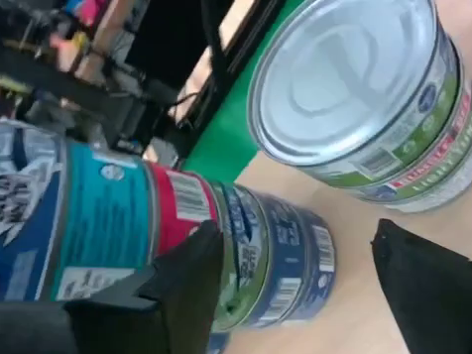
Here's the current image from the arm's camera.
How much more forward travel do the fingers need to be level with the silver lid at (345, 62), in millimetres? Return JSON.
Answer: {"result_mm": 46}
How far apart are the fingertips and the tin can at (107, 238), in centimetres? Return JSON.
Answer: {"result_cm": 6.6}
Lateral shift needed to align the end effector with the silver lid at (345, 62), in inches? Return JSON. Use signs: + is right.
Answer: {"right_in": 0.9}
